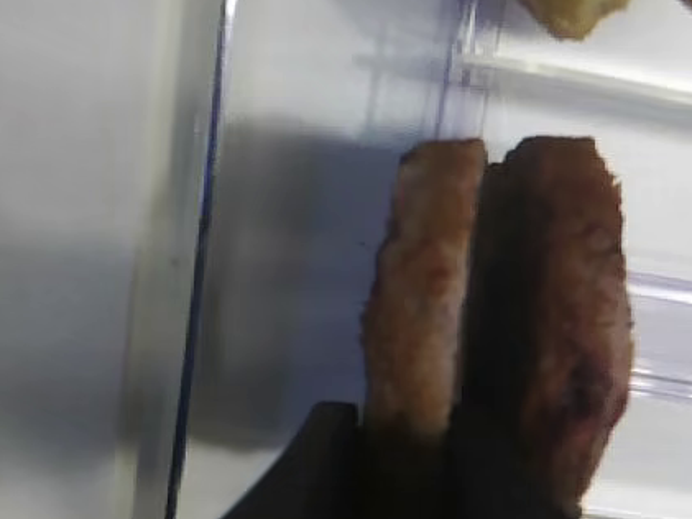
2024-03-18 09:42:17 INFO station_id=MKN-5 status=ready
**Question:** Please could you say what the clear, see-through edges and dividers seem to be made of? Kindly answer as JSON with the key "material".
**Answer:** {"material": "clear plastic"}

**Question:** does the camera sit more than 8 cm from the spot at 576,266
Return a boolean.
**Answer:** true

**Question:** What's the distance from my viewpoint to the spot at 78,128?
**Answer:** 21.3 cm

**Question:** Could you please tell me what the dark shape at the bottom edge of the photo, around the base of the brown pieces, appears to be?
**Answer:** Probably the gripper's fingers

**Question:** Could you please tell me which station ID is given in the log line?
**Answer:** MKN-5

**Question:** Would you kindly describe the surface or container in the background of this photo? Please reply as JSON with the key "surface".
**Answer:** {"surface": "pale surface with clear, see-through container walls or dividers"}

**Question:** camera to the meat patty located at 413,309 distance pls
**Answer:** 11.0 cm

**Question:** Let me know whether the spot at 336,35 is farther from the camera than 10 cm. Return a boolean.
**Answer:** true

